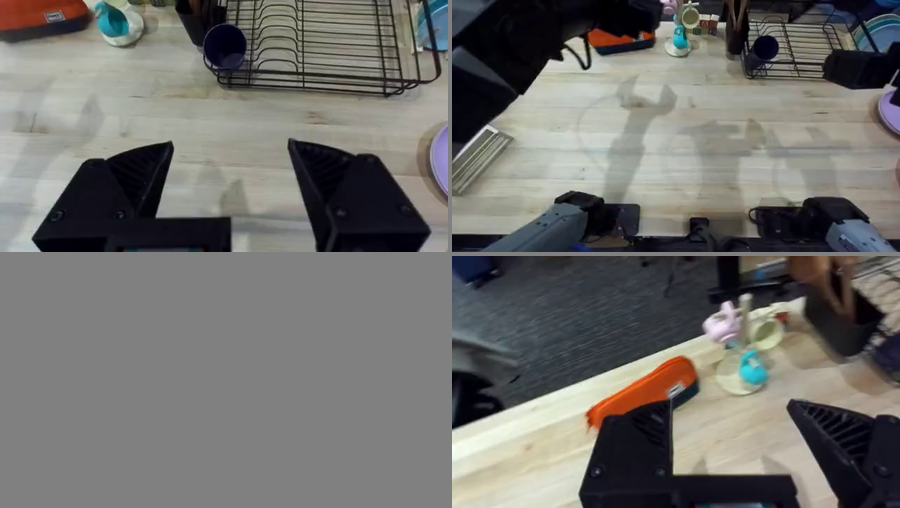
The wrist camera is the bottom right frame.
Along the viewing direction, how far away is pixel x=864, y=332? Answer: Maybe 1.4 feet.
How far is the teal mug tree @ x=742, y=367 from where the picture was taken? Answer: Somewhere near 1.5 feet.
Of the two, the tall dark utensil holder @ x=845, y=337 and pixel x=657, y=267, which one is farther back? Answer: I'd go with pixel x=657, y=267.
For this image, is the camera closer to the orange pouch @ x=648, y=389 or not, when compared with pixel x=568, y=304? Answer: Yes.
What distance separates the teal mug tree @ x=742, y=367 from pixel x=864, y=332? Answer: The distance is about 0.7 feet.
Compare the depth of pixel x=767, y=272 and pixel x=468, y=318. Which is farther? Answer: Farther: pixel x=468, y=318
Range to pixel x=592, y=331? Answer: Its depth is about 6.8 feet.
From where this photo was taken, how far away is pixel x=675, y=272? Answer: Pixel x=675, y=272 sits about 7.4 feet away.
